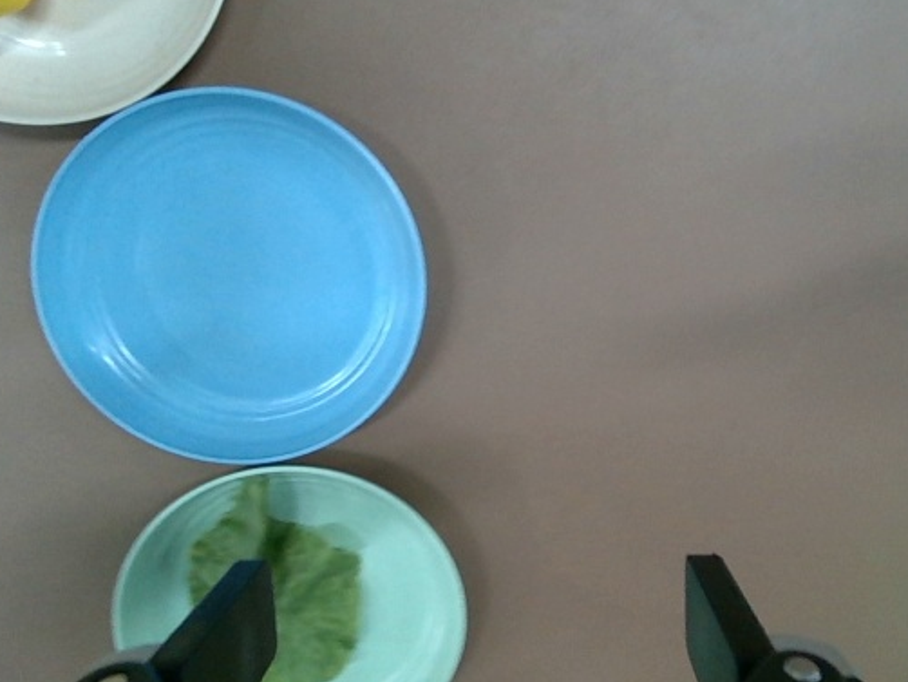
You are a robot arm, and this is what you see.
**Question:** Suppose the crinkled green lettuce gets nudged to the right in the picture; would it end up more centred?
**Answer:** yes

**Question:** If the robot turns its camera a little to the left, does the crinkled green lettuce move toward the middle of the view?
**Answer:** yes

**Question:** If the image were mirrored left to right before planning, on which side, right or left, would the blue plate at (230, 268) appear?
**Answer:** right

